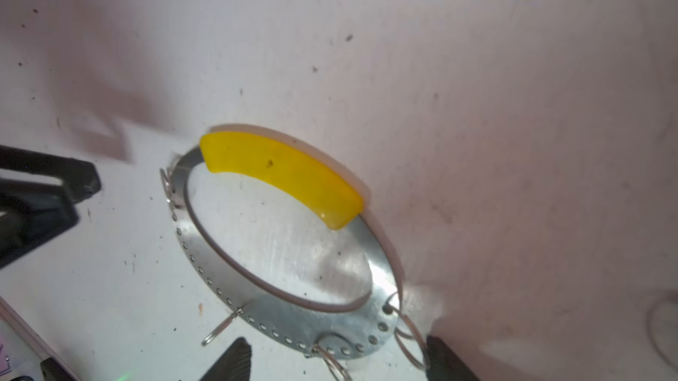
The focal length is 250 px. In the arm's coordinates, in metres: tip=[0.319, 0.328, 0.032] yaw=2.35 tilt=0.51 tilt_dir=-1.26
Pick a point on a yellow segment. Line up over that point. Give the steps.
Yellow segment: pixel (281, 173)
Spot straight below the gripper: (350, 321)
Offset right in the picture ≈ -0.031 m
Offset up in the picture ≈ 0.059 m
Picture right, in the arm's axes = (cos(yaw), sin(yaw)) = (cos(2.35), sin(2.35)) = (-0.703, 0.711)
Picture up, in the arm's axes = (-sin(yaw), cos(yaw)) = (-0.711, -0.703)
Move = offset right × picture right + offset up × picture up = -0.031 × (-0.703, 0.711) + 0.059 × (-0.711, -0.703) = (-0.020, -0.064) m
New position = tip + move = (0.319, 0.328) + (-0.020, -0.064) = (0.299, 0.264) m
Distance to move = √((-0.020)² + (-0.064)²) = 0.067 m
Lined up before the move (within 0.02 m)? 0.067 ≥ 0.02, so no
